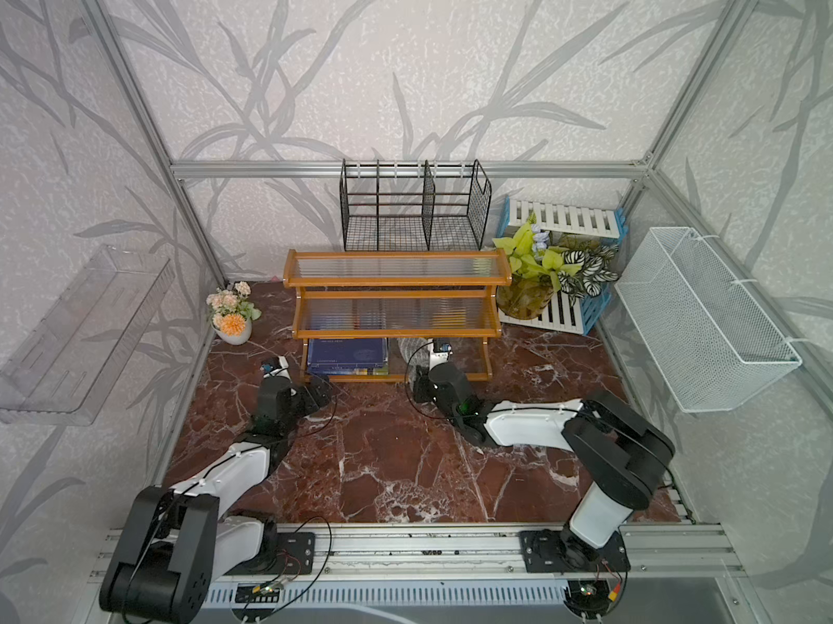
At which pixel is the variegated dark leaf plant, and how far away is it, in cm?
(593, 257), 91.3 cm
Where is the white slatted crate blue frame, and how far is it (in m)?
(563, 224), 0.987 m
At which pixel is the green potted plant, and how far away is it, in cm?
(536, 271), 92.8 cm
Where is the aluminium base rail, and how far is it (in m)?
(684, 548), 0.771 m
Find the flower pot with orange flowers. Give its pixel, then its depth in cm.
(232, 316), 99.3 cm
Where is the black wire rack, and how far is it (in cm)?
(386, 205), 106.3 cm
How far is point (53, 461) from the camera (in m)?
0.653
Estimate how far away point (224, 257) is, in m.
1.197
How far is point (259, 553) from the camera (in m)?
0.636
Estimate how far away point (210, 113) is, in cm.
87.4
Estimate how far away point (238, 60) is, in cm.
79.6
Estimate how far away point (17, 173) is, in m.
0.594
